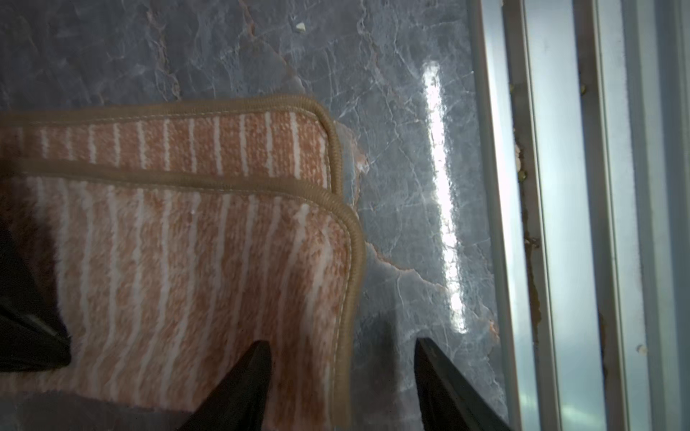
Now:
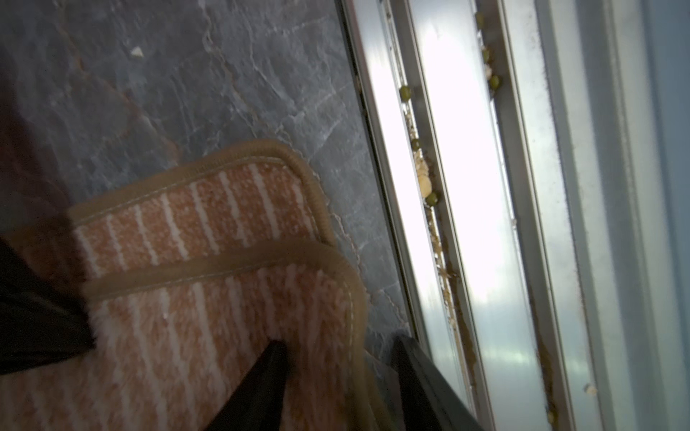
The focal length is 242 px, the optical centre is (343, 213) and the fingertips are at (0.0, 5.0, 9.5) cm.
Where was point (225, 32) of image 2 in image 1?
[376, 21]
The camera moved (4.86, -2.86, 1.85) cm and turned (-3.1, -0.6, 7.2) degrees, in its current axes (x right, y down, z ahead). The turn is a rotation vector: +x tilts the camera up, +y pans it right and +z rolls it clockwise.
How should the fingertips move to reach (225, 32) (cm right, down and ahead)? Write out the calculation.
Same point in image 1: (376, 21)
Lens distortion: small
Corrected for the turn = (376, 21) rotated by (3.1, 0.6, -7.2) degrees = (354, -4)
Disparity in x = 354 - 225 = 129 px
Pixels from centre = 354 - 343 = 11 px
Depth = (focal length · move right - pixels from centre · move ahead) / disparity = (242 · 4.86 - 11 · 1.85) / 129 = (1176.12 - 20.35) / 129 = 1155.77 / 129 = 9.0 cm
Right of the camera ≈ -4.4 cm
Down from the camera ≈ -6.3 cm
Offset = (right, down, depth) - fingertips = (-4.4, -6.3, 9.0) - (0.0, 5.0, 9.5) = (-4.4, -11.3, -0.5) cm
Between the fingers? no
